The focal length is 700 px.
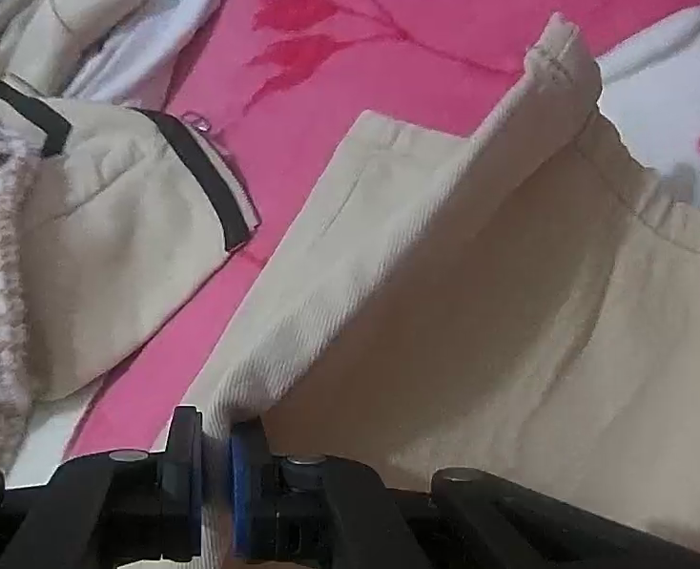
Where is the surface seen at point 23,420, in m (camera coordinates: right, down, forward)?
(-0.195, 0.085, 0.394)

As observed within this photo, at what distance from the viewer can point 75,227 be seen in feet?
1.203

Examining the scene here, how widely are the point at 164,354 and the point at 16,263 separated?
0.092 metres

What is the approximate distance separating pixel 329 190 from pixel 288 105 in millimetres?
87

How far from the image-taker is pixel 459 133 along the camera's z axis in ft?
1.010

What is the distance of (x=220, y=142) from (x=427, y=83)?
5.42 inches

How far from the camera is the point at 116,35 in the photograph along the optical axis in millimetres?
440

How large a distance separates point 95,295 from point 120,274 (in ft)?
0.059

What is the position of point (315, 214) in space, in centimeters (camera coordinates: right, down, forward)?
(-1.6, -3.2, 32.3)

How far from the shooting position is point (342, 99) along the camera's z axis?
360mm

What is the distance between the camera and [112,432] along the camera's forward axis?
14.18 inches

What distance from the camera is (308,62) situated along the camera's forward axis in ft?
1.280

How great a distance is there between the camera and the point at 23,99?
40.2 centimetres

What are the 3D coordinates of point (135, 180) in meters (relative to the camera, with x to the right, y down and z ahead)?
(-0.118, -0.058, 0.380)

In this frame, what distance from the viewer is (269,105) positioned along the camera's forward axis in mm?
395

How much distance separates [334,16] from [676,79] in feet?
0.689

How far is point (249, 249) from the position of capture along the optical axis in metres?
0.354
